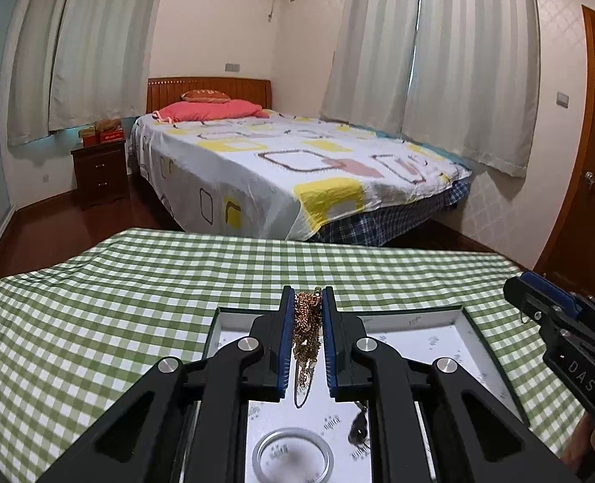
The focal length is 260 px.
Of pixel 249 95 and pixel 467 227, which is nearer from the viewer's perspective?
pixel 467 227

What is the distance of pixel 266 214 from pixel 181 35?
2345mm

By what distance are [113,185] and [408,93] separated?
7.595 ft

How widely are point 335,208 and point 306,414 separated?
1.512 ft

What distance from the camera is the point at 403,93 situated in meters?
1.509

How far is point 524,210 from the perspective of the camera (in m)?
1.161

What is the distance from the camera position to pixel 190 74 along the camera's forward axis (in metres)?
1.935

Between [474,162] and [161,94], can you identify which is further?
[161,94]

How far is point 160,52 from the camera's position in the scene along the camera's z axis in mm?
1610

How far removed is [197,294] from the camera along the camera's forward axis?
349mm

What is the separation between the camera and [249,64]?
228.2 cm

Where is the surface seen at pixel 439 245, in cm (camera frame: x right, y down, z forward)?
(90.2, 3.1, 148.6)

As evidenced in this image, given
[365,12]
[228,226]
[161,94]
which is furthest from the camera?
[161,94]

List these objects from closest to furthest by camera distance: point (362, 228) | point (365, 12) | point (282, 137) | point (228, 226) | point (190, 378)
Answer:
1. point (190, 378)
2. point (362, 228)
3. point (228, 226)
4. point (282, 137)
5. point (365, 12)

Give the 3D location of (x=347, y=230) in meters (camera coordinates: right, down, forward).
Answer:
(0.128, -0.029, 0.658)

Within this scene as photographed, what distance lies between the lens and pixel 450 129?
132.1 centimetres

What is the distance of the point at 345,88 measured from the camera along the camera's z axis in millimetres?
1801

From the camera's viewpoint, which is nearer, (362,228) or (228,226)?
(362,228)

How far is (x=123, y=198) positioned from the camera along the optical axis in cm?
173.3

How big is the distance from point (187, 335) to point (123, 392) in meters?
0.112

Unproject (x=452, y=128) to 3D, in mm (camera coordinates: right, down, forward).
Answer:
(970, -708, 1310)

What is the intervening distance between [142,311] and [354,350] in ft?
1.067

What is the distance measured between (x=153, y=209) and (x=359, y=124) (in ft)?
5.419
